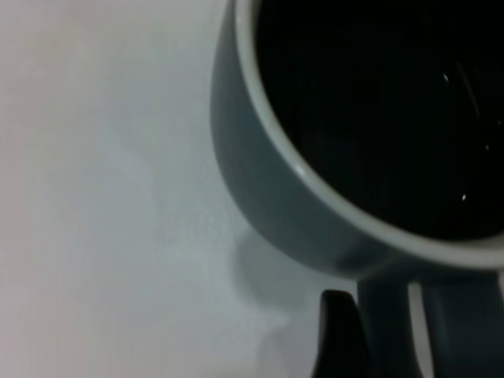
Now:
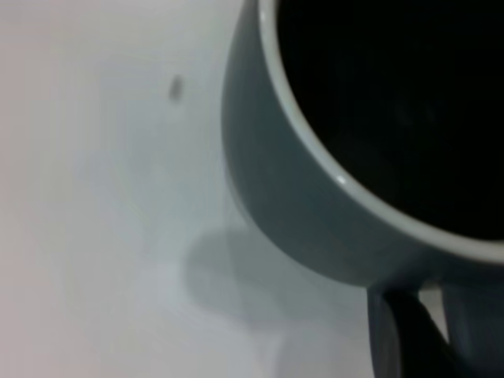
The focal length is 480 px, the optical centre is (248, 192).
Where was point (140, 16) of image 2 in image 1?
out of view
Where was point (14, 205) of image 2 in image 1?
out of view
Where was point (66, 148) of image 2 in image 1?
out of view
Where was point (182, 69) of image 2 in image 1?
out of view
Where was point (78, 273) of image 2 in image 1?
out of view
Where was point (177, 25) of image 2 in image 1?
out of view
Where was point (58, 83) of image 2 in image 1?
out of view
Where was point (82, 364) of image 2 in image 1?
[85, 25]
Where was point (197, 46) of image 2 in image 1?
out of view
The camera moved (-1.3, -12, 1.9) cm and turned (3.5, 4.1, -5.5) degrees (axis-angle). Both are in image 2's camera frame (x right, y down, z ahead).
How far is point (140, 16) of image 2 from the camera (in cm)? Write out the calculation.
Match in image 1: out of view, so can't triangulate
Depth ≈ 19.0 cm
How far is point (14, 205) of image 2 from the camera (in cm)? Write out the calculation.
Match in image 1: out of view, so can't triangulate
Depth ≈ 17.3 cm
